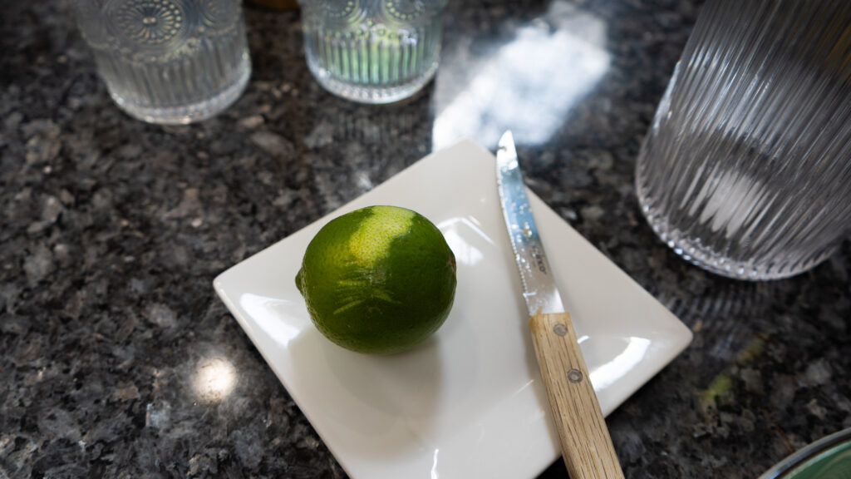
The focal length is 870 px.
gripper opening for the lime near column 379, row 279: 5.3 cm
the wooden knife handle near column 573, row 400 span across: 1.8 cm
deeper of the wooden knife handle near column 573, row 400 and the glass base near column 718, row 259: The glass base
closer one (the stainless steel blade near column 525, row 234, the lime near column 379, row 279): The lime
